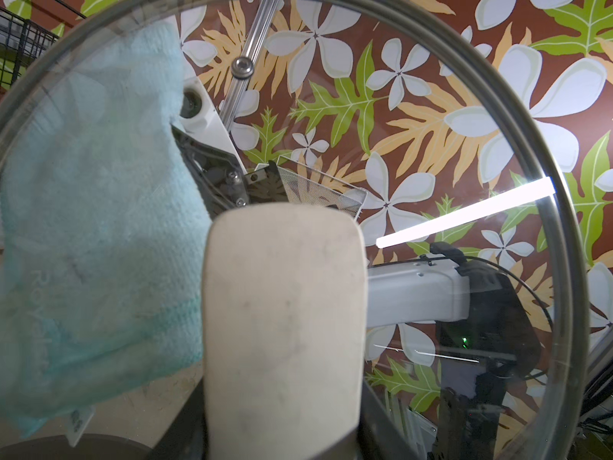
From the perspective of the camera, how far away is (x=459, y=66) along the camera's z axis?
14.4 cm

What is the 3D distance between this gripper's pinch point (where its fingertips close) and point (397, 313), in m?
0.219

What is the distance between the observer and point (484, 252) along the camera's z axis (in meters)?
0.630

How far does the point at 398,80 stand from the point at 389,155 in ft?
0.533

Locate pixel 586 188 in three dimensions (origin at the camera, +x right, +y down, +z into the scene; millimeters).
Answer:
(566, -79, 572)

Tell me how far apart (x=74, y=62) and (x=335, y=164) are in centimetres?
60.3

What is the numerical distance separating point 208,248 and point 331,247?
0.098ft

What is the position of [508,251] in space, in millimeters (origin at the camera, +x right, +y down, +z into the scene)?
(450, 44, 619)

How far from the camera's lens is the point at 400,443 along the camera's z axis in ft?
0.222

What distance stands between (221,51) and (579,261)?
0.755 meters

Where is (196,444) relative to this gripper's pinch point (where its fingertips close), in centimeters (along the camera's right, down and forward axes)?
(-2.2, 0.5, -2.8)

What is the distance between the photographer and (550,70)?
0.558 metres

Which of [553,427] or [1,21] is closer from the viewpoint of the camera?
[553,427]

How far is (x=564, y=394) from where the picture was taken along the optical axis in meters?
0.141

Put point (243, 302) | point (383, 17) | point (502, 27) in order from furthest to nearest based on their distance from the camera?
point (502, 27) → point (383, 17) → point (243, 302)

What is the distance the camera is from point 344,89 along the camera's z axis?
2.152 ft

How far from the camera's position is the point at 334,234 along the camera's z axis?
0.065 m

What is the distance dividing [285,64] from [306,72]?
65mm

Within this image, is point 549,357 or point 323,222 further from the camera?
point 549,357

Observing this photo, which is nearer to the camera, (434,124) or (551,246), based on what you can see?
(551,246)

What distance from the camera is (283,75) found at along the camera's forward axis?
69.0cm

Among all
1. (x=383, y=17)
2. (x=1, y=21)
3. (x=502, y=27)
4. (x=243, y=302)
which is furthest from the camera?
(x=502, y=27)

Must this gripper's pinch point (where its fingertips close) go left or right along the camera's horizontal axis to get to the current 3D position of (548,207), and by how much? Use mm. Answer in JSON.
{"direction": "right", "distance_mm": 135}

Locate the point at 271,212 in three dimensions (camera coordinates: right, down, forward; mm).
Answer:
(-9, -4, 63)

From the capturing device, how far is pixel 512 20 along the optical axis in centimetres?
56.1

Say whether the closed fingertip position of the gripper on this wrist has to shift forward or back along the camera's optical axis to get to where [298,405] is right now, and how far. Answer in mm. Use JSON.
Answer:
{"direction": "back", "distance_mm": 33}

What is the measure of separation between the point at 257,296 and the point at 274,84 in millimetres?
753
